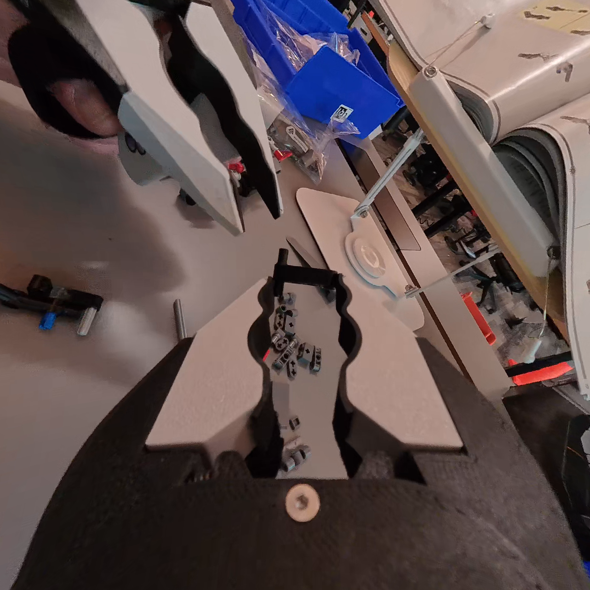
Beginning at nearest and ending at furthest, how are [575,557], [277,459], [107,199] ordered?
[575,557] < [277,459] < [107,199]

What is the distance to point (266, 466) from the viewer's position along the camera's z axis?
18.9cm

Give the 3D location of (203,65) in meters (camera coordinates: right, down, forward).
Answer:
(-0.043, -0.109, 0.143)

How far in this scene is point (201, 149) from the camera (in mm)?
126

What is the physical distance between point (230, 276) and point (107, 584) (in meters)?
0.218

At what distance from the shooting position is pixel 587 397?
21.7cm

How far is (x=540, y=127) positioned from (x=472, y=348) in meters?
0.382

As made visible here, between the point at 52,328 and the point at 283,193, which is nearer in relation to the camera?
the point at 52,328

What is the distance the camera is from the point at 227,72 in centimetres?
14.7

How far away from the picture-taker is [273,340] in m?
0.236

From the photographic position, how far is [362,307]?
0.106 meters

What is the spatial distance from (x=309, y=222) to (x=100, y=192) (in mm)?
213

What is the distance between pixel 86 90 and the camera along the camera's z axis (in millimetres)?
124

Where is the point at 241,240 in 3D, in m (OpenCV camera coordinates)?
(-0.050, -0.051, 0.277)

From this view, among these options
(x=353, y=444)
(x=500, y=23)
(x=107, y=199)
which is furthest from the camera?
(x=500, y=23)

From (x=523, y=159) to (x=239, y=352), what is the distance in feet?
0.896

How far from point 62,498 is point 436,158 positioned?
471.5cm

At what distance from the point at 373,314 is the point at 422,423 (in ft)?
0.144

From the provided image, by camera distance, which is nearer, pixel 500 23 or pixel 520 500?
pixel 520 500

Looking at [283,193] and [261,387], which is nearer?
[261,387]

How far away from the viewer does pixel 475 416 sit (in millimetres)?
66

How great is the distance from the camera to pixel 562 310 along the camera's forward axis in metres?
0.230

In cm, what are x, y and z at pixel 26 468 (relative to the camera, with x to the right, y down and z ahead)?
(-12.0, 7.8, 12.9)
